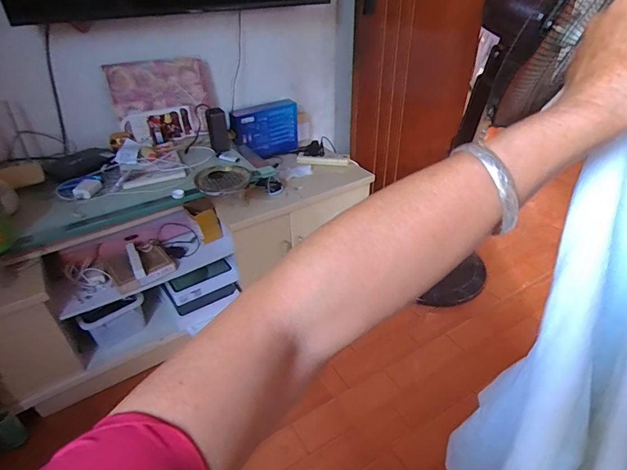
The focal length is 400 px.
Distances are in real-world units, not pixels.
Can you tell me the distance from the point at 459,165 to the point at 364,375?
107.6 cm

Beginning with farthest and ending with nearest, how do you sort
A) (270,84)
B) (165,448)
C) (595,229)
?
(270,84) > (595,229) > (165,448)

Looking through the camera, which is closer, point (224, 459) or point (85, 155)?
point (224, 459)

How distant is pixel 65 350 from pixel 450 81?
2.06 meters

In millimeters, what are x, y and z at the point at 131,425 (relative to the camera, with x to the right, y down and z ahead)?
(-83, 87, 183)

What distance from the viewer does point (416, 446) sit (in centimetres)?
105.7

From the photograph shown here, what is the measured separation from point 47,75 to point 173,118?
1.191ft

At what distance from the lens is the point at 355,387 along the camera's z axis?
3.881 ft

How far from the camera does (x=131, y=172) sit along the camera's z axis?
1.13m

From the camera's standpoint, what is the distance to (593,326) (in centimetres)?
29.6

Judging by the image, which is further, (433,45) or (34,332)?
(433,45)

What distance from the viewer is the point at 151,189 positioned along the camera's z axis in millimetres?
1123

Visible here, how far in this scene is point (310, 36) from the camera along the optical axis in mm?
1567

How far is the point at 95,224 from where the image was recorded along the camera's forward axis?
1037mm

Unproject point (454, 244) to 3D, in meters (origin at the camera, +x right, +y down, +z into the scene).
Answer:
(0.083, 0.005, 0.237)

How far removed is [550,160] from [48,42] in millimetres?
1383

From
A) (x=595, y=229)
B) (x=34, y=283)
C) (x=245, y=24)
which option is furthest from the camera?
(x=245, y=24)

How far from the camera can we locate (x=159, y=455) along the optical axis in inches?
6.90

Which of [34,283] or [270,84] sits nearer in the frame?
[34,283]

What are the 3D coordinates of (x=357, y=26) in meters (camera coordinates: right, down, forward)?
(0.170, -0.810, 1.547)

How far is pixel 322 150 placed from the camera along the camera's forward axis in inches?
60.27

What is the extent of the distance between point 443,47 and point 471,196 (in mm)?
2033

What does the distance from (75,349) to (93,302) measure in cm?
15.6
